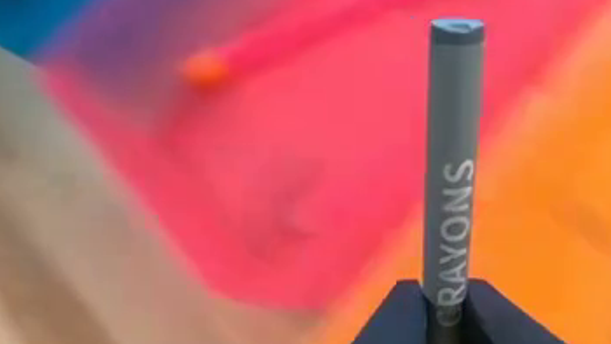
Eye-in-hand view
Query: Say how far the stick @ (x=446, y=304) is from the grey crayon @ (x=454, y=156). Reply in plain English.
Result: It comes to 25 mm.
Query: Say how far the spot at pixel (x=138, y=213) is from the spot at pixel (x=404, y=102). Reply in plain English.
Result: It comes to 158 mm.
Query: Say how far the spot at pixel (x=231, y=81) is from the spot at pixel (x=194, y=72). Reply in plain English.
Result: It comes to 25 mm.
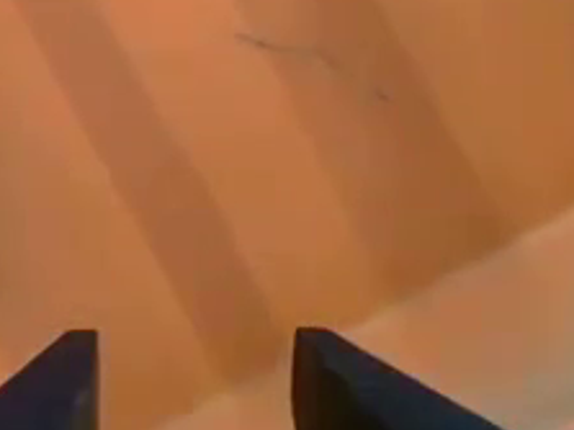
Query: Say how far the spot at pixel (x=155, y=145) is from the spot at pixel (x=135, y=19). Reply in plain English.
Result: It comes to 29 mm.
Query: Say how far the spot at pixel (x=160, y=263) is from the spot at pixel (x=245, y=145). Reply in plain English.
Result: It comes to 34 mm.
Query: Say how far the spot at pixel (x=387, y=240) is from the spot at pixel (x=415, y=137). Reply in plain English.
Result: It comes to 25 mm.
